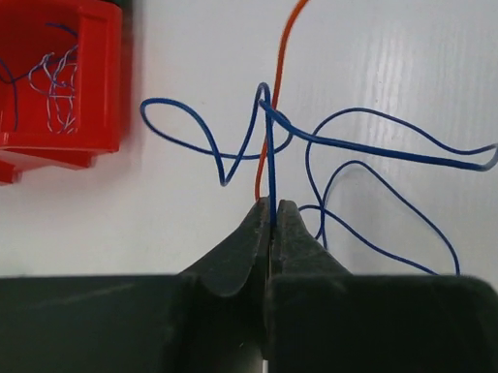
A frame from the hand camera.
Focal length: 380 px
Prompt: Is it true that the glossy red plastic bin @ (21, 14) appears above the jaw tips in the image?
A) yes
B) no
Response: A) yes

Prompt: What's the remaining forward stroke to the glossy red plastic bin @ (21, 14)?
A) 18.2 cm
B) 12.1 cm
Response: A) 18.2 cm

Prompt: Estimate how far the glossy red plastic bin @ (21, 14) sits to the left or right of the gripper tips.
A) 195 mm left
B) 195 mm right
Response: A) 195 mm left

